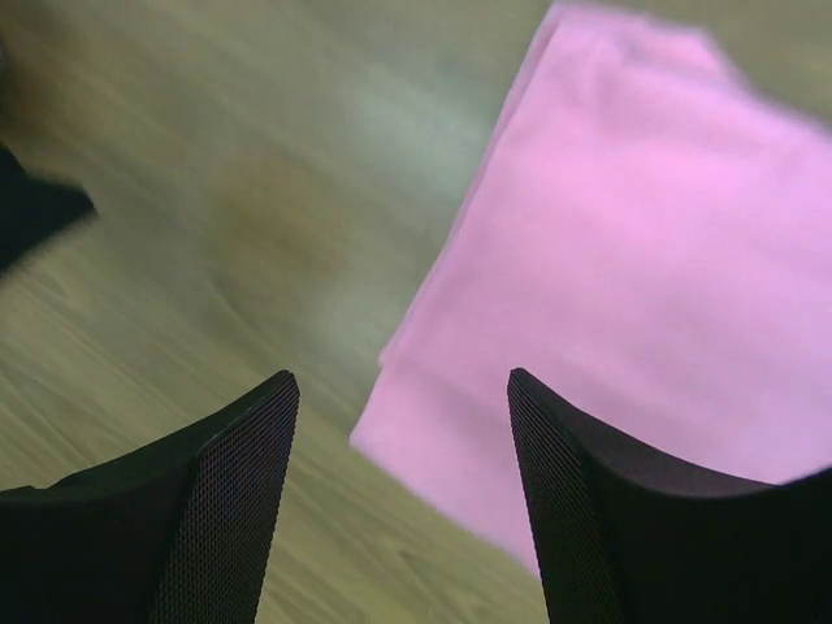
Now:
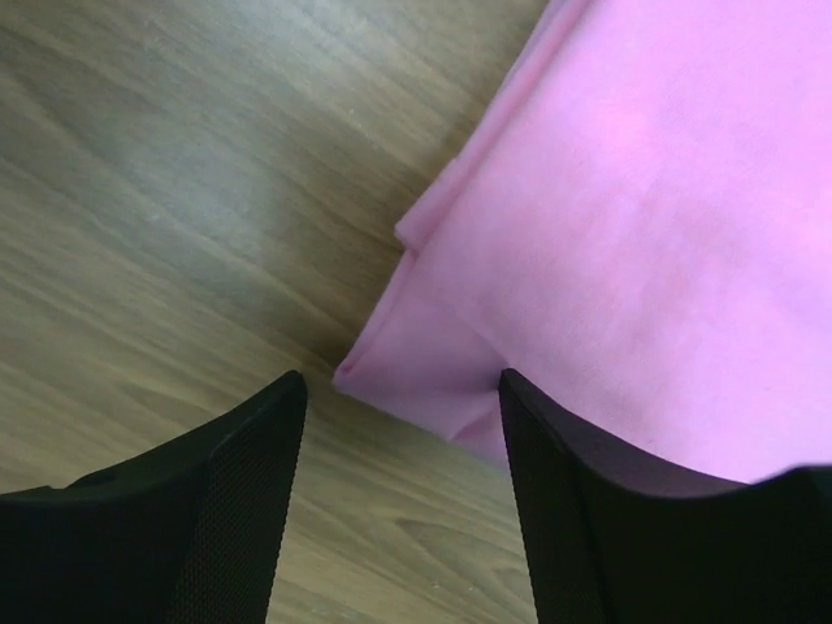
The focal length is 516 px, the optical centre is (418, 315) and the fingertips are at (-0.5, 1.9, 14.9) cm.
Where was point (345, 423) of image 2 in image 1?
[361, 475]
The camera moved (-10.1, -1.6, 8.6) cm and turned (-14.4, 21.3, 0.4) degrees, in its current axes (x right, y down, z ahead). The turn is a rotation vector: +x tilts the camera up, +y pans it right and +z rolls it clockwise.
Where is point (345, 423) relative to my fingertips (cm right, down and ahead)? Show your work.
In image 1: (361, 475)
Lens distortion: small
Without the rotation = (361, 475) rotated by (14.4, -21.3, -0.4) degrees = (156, 351)
Disparity in x = 156 − 345 = -189 px
Pixels from centre = 156 − 418 = -262 px
Depth = (focal length × move right − pixels from centre × move ahead) / disparity = (516 × (-10.1) − (-262) × 8.6) / (-189) = (-5211.6 − (-2253.2)) / (-189) = -2958.4 / (-189) = 15.7 cm
Right of the camera = (x − centre x) × depth / focal length = (345 − 418) × 15.7 / 516 = -2.2 cm
Down from the camera = (y − centre y) × depth / focal length = (423 − 315) × 15.7 / 516 = 3.3 cm
Offset = (right, down, depth) − fingertips = (-2.2, 3.3, 15.7) − (-0.5, 1.9, 14.9) = (-1.7, 1.4, 0.8) cm
If I closed now, would that point be between the fingertips? maybe
